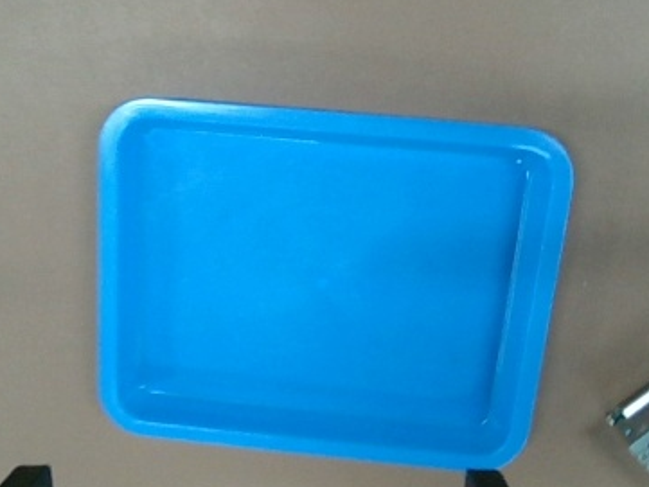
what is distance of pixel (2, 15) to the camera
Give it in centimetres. 50.1 centimetres.
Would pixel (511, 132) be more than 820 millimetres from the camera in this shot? No.
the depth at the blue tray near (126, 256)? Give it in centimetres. 52.5 centimetres.
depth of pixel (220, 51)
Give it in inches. 19.8 inches.
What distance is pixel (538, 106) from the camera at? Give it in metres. 0.506 metres.
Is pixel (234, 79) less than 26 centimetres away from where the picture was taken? No.
